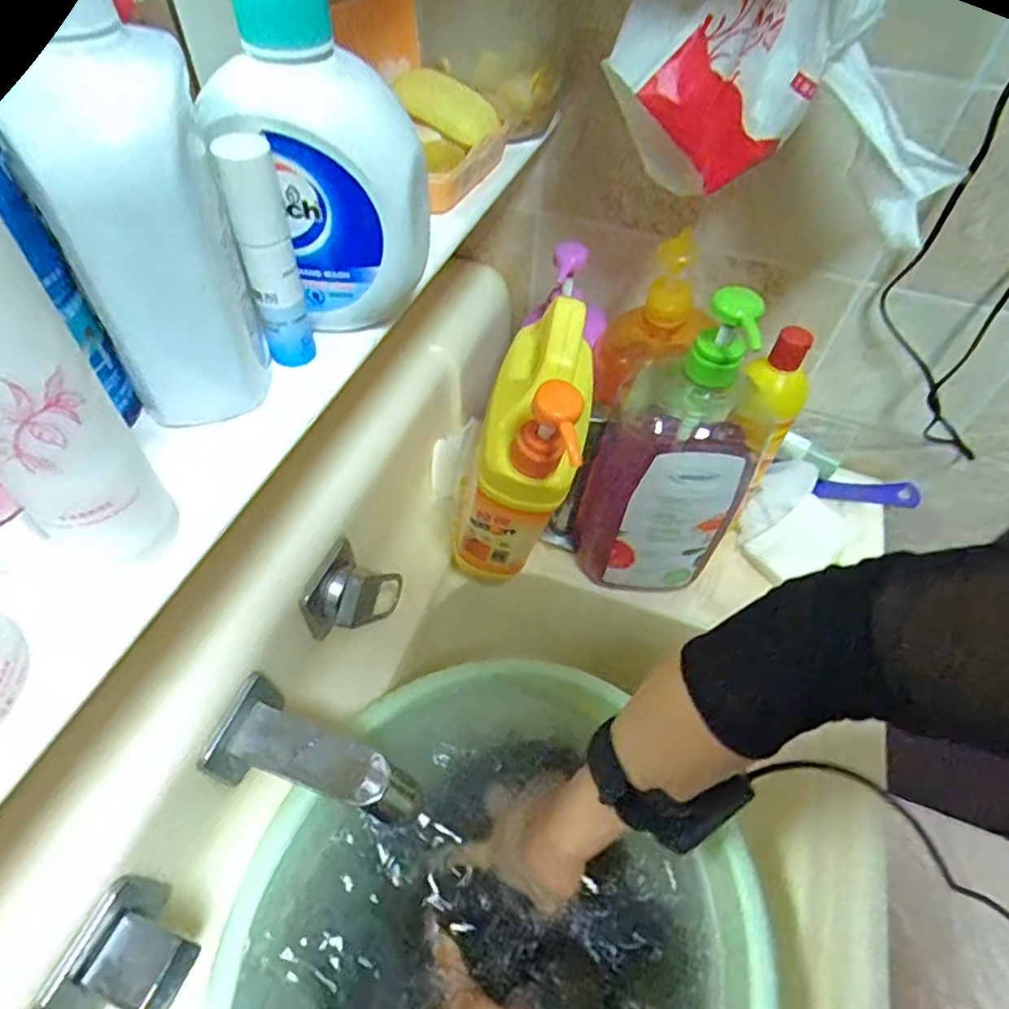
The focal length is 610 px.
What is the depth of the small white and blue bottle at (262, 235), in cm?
26.4
